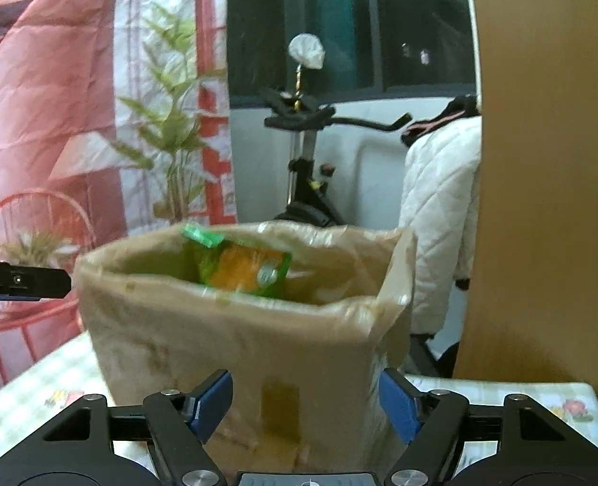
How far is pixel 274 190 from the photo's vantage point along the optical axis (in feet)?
5.71

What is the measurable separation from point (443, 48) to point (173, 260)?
1.31 metres

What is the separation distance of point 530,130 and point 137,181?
40.23 inches

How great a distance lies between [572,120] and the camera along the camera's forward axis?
1.202ft

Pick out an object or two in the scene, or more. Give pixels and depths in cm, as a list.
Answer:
- flowered tablecloth (560, 407): 35.1 cm

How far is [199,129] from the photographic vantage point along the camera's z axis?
3.625 feet

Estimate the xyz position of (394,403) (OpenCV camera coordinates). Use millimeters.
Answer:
(31, 52, 105)

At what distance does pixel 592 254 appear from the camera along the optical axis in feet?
1.25

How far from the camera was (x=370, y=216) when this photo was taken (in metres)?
1.49

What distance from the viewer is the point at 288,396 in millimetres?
213

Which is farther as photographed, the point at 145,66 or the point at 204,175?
the point at 204,175

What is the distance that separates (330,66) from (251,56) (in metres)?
0.41

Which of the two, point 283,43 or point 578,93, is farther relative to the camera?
point 283,43

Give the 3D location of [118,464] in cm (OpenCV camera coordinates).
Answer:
(-3.6, 4.1, 5.2)

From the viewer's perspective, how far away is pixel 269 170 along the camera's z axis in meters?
1.71

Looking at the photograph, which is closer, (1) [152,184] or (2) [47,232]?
(2) [47,232]

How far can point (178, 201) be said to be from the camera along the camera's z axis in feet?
3.65

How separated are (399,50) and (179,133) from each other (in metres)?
0.99
